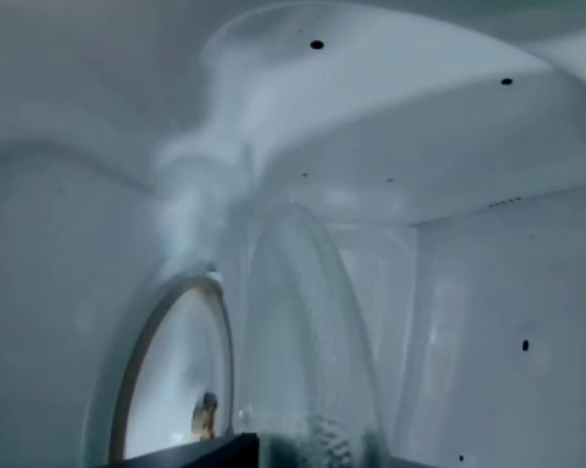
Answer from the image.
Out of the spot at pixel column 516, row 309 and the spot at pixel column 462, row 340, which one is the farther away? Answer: spot at pixel column 462, row 340
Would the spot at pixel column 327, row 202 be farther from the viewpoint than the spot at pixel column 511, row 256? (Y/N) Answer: Y.
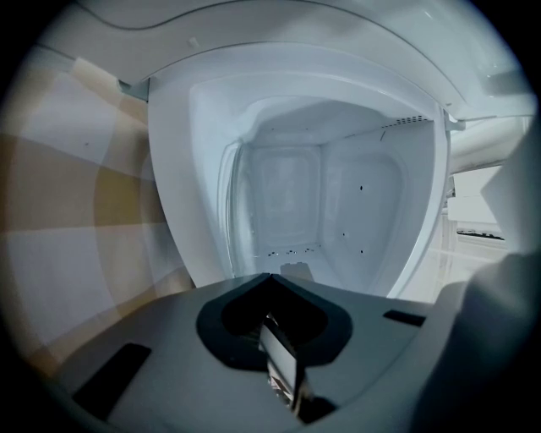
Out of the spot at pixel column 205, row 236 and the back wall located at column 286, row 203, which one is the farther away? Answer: back wall located at column 286, row 203
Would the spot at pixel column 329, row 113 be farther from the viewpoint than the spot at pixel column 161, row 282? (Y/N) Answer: Y.
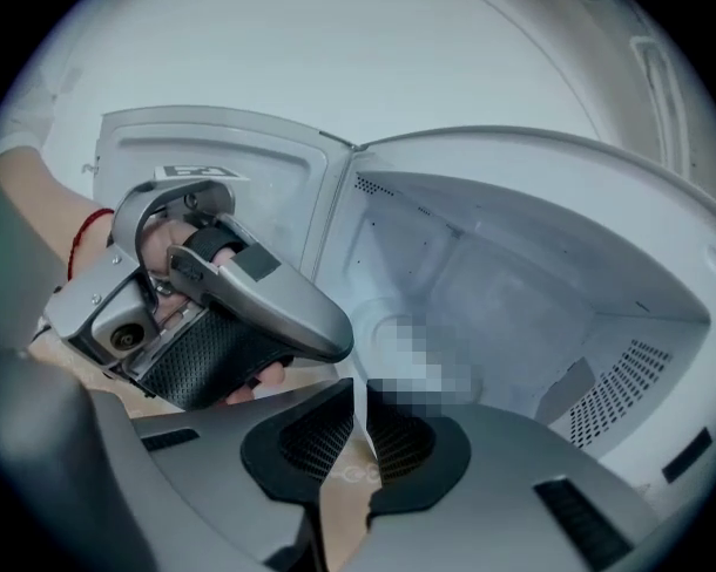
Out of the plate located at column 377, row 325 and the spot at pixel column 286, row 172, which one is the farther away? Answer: plate located at column 377, row 325
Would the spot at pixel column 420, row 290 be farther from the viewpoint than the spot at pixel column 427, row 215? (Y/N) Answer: Y.
